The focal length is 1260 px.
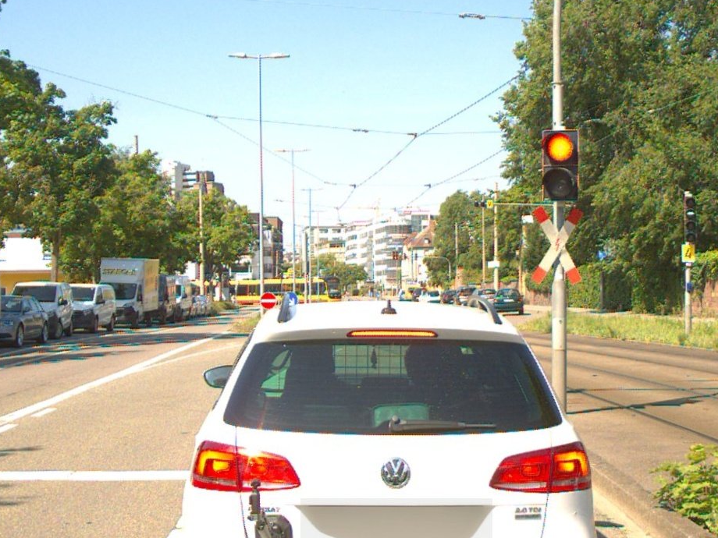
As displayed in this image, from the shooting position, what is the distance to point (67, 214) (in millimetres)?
53634

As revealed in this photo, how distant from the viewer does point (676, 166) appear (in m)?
52.2

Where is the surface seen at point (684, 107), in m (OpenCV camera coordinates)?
(14.08, -6.65, 54.41)

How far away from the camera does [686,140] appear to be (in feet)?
172

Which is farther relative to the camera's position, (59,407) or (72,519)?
(59,407)

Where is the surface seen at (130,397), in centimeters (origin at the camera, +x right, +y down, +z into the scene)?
(-327, 175, 1803)

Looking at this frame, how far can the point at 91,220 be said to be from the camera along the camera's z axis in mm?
55630

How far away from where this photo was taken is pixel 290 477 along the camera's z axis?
4687 mm

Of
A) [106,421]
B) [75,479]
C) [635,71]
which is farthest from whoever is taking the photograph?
[635,71]

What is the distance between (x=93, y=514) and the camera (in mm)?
8512

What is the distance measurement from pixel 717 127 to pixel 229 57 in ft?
64.4

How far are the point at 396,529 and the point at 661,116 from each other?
168 feet

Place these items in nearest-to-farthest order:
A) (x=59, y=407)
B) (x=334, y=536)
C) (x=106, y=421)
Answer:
1. (x=334, y=536)
2. (x=106, y=421)
3. (x=59, y=407)

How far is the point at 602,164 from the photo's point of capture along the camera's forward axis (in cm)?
5783

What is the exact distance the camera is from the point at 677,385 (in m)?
17.4

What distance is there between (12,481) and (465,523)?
6.22 m

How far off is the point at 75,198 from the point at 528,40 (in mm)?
22706

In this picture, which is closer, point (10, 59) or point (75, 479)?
point (75, 479)

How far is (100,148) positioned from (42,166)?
9.17m

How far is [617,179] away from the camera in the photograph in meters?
53.1

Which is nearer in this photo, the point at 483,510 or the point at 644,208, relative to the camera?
the point at 483,510

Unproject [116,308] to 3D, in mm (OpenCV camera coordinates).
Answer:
(-10373, 1613, 53954)

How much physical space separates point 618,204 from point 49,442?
43.0 meters
